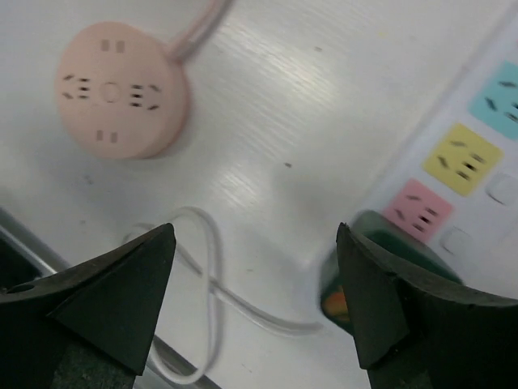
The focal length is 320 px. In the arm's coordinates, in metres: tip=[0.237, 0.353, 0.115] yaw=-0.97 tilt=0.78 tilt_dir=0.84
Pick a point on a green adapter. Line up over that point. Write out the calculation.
Green adapter: at (398, 241)
Going straight down, the gripper lands at: (289, 200)
Offset right in the picture ≈ 0.072 m
Offset up in the picture ≈ -0.013 m
Picture right, in the arm's axes = (cos(yaw), sin(yaw)) = (cos(-0.97), sin(-0.97)) = (0.565, -0.825)
Picture up, in the arm's axes = (-sin(yaw), cos(yaw)) = (0.825, 0.565)
Move = offset right × picture right + offset up × picture up = 0.072 × (0.565, -0.825) + (-0.013) × (0.825, 0.565) = (0.030, -0.067) m
Goal = tip + move = (0.237, 0.353) + (0.030, -0.067) = (0.267, 0.286) m
Distance to move = √(0.030² + (-0.067)²) = 0.073 m
Already lined up (within 0.02 m)? 0.073 ≥ 0.02, so no
